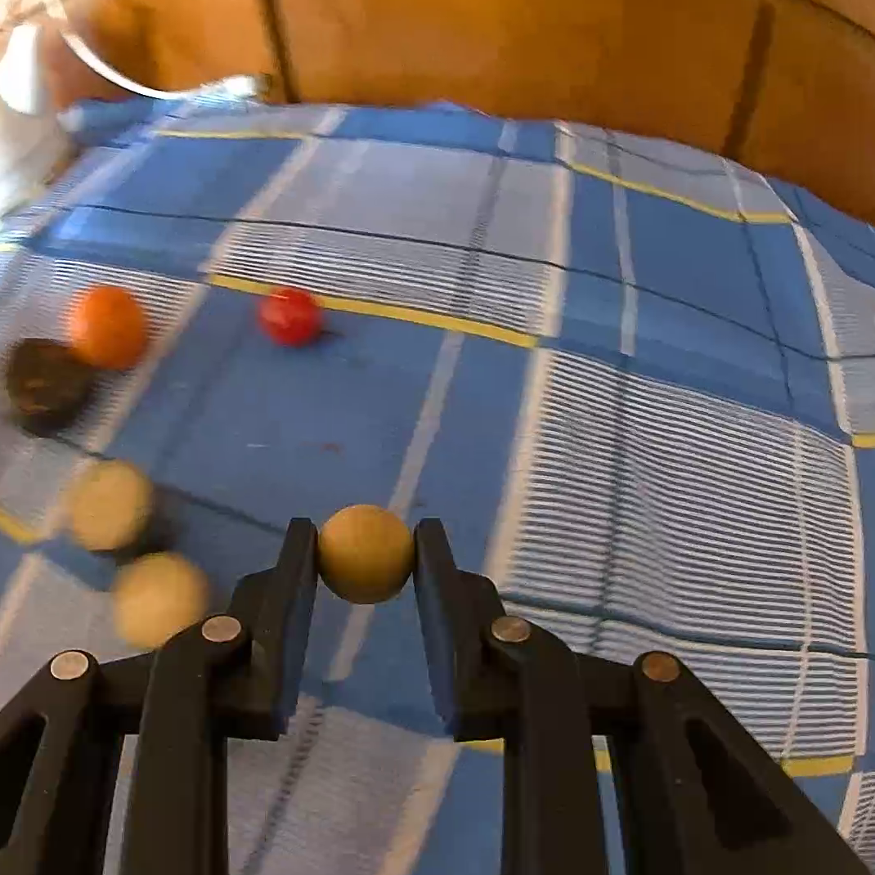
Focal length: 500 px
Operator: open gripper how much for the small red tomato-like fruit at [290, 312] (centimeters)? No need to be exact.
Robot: The small red tomato-like fruit at [290, 312] is approximately 3 cm in width.
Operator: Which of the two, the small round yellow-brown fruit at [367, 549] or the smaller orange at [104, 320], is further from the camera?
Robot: Of the small round yellow-brown fruit at [367, 549] and the smaller orange at [104, 320], the one sitting further away is the smaller orange.
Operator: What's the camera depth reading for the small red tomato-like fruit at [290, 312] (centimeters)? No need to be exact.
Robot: Judging by eye, the small red tomato-like fruit at [290, 312] is 21 cm from the camera.
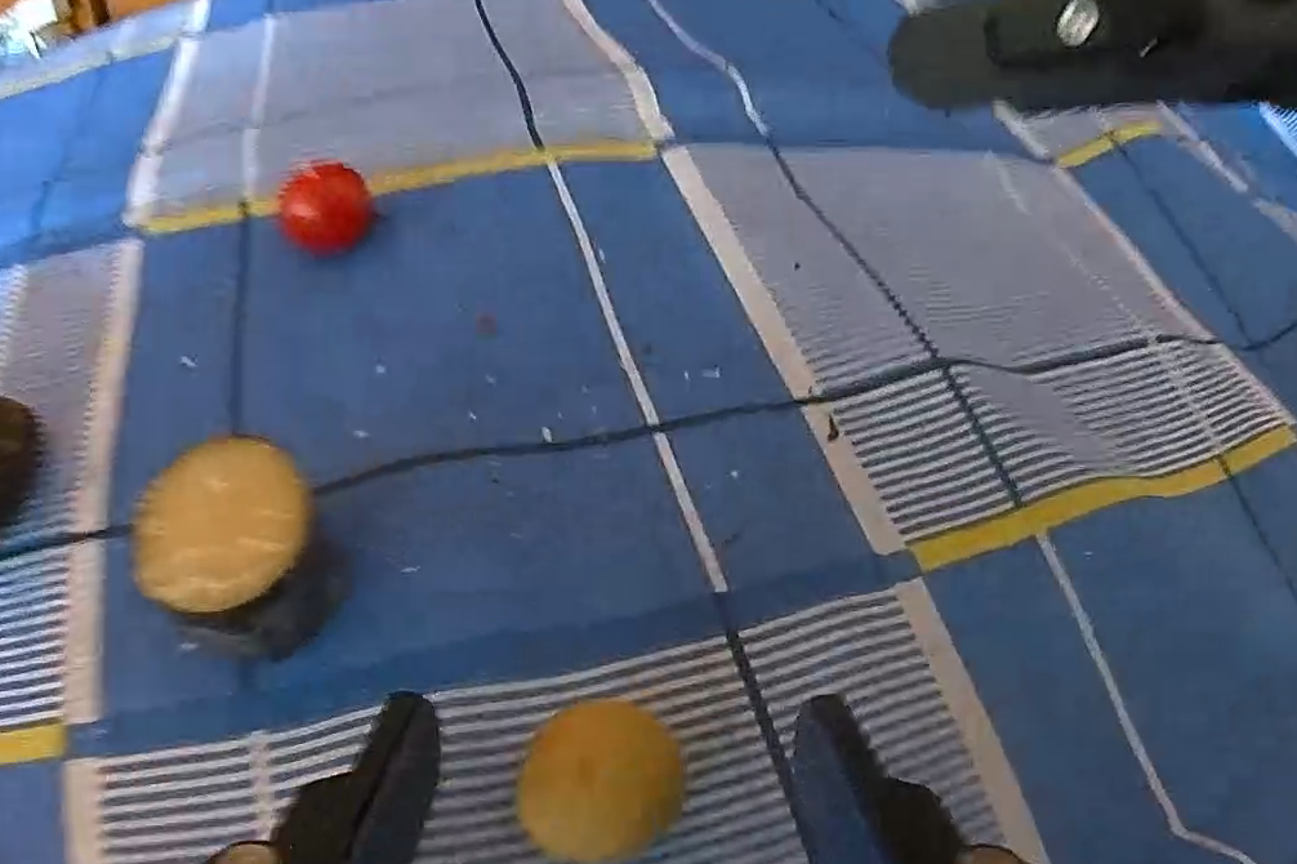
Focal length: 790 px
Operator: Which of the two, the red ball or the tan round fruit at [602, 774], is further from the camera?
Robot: Of the red ball and the tan round fruit at [602, 774], the one sitting further away is the red ball.
